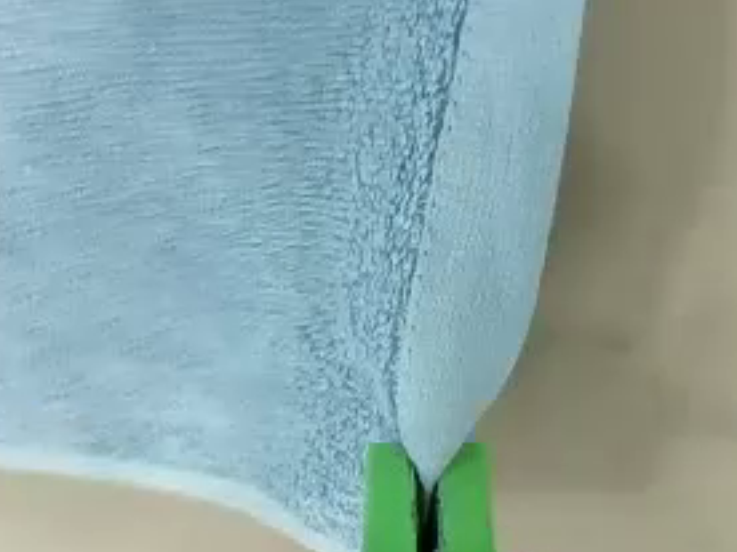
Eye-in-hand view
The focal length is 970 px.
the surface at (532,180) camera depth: 15.1 centimeters.
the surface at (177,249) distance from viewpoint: 19.2 centimeters.
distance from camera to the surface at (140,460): 21.4 centimeters.
